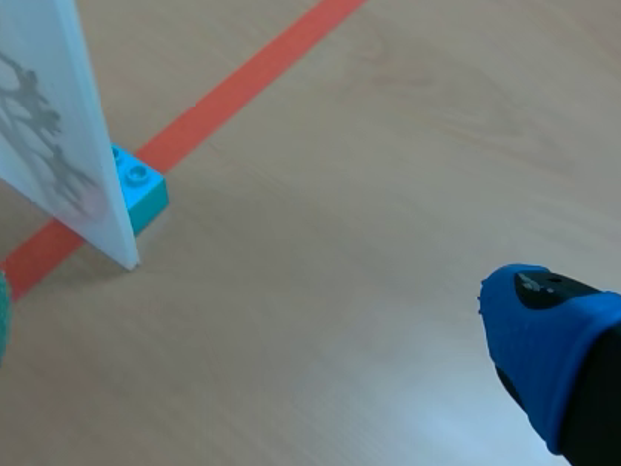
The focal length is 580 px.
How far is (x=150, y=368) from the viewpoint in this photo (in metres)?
0.231

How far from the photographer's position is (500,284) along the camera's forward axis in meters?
0.106

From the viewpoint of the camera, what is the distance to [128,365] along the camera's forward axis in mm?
231

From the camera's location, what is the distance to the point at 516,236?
0.280 m

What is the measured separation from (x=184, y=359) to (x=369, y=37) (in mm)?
218

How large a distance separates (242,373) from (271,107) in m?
0.146

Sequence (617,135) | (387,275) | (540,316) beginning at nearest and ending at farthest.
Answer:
(540,316), (387,275), (617,135)

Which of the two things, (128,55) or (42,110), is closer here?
(42,110)

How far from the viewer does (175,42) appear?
13.09 inches

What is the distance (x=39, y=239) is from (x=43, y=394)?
7.3 centimetres

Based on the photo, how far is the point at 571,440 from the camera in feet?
0.301

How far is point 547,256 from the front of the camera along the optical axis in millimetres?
275

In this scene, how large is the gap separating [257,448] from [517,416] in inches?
4.18

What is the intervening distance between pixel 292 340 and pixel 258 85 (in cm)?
14.8

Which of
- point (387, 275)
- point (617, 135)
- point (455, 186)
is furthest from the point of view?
point (617, 135)

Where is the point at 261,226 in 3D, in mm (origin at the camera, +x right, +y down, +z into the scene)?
(-23, -3, 271)

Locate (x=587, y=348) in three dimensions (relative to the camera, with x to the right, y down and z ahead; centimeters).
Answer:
(4.0, 1.7, 8.4)

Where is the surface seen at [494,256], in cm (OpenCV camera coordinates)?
(8.6, 1.1, 27.3)

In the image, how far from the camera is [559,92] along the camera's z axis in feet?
1.098

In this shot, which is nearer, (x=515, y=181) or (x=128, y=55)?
(x=515, y=181)

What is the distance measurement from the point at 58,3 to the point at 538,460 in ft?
0.736

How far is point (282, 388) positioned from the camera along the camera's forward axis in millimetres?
231

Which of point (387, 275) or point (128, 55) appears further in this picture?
point (128, 55)
